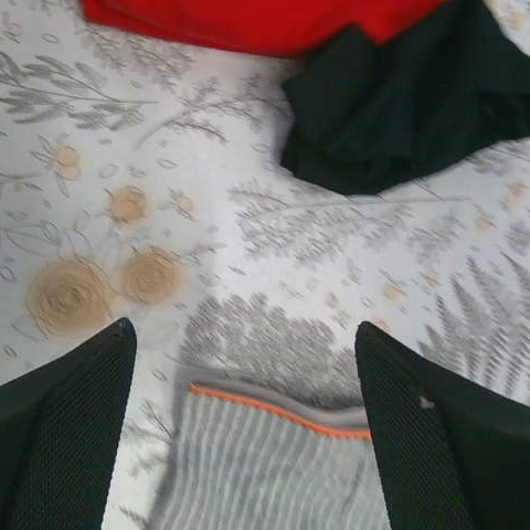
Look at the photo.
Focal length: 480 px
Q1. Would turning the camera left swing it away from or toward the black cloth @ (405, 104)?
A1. Away from.

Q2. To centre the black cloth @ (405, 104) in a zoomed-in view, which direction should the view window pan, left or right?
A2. Right.

